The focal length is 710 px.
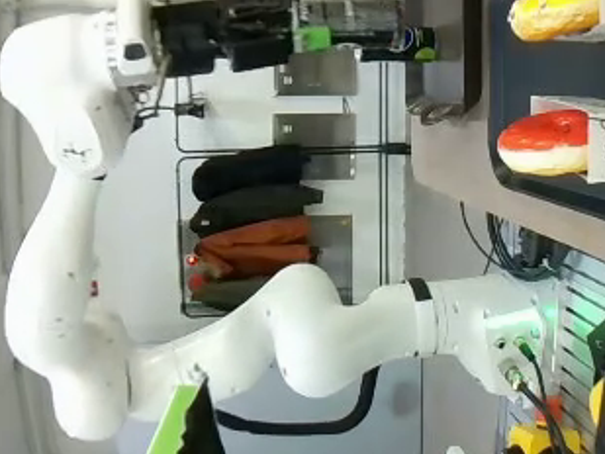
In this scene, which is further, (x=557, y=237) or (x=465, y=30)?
(x=465, y=30)

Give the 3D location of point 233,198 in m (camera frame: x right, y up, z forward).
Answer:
(-0.401, 0.163, 4.120)

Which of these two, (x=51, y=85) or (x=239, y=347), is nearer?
(x=51, y=85)

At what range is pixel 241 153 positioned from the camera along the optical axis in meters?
4.123

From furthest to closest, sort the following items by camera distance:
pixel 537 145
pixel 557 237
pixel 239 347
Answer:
pixel 239 347
pixel 557 237
pixel 537 145

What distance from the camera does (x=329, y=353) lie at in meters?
0.966

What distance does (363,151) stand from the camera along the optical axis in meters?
4.242

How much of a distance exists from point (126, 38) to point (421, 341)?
601mm

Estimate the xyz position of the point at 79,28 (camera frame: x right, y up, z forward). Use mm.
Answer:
(-235, 202, 693)

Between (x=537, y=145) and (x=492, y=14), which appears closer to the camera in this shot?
(x=537, y=145)

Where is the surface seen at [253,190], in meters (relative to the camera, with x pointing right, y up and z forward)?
(-0.290, 0.210, 4.161)

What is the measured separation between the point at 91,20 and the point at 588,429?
79.3 cm

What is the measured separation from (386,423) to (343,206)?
1.333m

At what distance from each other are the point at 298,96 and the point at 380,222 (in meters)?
0.928

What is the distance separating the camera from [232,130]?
161.52 inches

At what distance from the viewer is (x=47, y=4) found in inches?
150.52

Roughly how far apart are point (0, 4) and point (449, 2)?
331.5cm

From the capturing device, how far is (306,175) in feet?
14.001

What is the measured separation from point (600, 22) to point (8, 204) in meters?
3.761

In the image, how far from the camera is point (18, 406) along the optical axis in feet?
12.482

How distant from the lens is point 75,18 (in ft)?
2.294

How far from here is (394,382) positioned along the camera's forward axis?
3.949 metres

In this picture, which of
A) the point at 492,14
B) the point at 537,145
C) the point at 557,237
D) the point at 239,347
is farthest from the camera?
the point at 239,347
